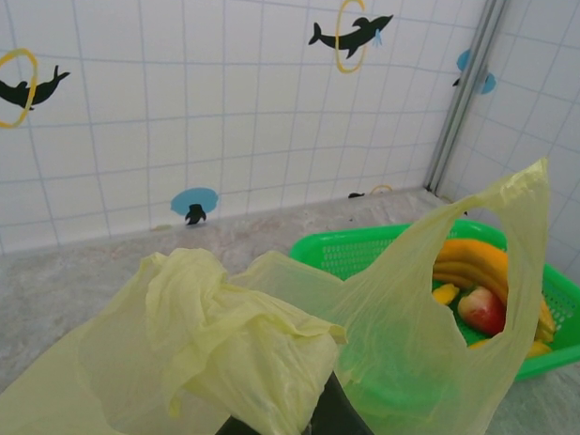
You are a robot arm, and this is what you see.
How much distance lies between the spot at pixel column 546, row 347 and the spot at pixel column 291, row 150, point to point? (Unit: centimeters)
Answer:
52.0
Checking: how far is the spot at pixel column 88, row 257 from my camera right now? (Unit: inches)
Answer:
22.4
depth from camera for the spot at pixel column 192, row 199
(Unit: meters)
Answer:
0.690
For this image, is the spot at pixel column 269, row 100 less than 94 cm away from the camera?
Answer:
yes
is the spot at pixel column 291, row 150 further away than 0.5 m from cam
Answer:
yes
